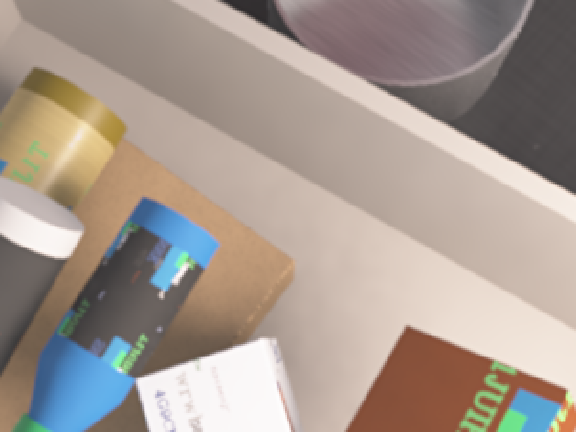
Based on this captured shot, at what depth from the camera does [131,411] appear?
67.8 cm

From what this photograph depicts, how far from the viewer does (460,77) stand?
0.699m

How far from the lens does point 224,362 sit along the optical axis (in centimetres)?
59.9

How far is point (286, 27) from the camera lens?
71.1 centimetres

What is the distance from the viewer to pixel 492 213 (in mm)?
645

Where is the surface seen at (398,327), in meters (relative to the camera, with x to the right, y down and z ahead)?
(0.071, 0.072, 0.746)

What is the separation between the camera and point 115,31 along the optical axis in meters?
0.720

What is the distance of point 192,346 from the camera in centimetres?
68.9

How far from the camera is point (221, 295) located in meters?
0.698
